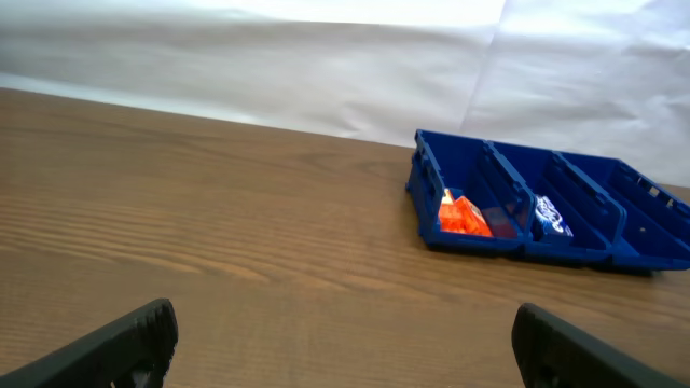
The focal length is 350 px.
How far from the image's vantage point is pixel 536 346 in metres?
0.080

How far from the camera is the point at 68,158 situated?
0.435m

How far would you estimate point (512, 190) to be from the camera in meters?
0.380

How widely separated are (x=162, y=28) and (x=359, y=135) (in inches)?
13.64

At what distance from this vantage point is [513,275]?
0.370 m

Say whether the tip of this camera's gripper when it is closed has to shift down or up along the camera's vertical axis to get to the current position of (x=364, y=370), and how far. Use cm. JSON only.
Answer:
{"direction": "down", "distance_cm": 9.5}

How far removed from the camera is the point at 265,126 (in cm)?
60.0

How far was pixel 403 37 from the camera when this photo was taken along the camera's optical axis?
51.4cm

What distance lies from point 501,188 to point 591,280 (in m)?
0.137

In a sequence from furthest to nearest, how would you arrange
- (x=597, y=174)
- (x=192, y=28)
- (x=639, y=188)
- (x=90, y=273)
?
(x=192, y=28), (x=597, y=174), (x=639, y=188), (x=90, y=273)

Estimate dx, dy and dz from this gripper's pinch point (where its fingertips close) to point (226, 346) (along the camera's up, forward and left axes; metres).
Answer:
(-0.077, 0.162, 0.082)

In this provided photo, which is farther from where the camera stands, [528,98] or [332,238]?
[528,98]

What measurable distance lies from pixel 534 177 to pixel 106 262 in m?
0.516

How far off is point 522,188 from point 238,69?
440mm

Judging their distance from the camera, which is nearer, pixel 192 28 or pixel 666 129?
pixel 192 28

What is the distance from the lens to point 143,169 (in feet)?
1.447

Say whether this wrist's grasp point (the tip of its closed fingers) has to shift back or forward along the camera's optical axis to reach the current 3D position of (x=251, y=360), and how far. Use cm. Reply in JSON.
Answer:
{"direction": "forward", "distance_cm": 15.6}

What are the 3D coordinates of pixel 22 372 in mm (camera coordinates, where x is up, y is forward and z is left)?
(-32, 64, 58)

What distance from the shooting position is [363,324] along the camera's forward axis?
292mm

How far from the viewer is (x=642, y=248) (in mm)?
423

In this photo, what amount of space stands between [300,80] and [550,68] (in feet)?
1.267

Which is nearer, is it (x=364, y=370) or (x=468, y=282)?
(x=364, y=370)

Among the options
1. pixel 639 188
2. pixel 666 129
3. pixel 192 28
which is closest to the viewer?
pixel 639 188

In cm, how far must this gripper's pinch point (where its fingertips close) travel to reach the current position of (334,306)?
21.6

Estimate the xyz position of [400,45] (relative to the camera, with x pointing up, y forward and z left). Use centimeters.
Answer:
(22.3, 52.0, -9.4)

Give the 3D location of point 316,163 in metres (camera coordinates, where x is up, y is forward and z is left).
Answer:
(0.047, 0.522, 0.031)

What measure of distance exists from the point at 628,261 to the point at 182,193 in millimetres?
503
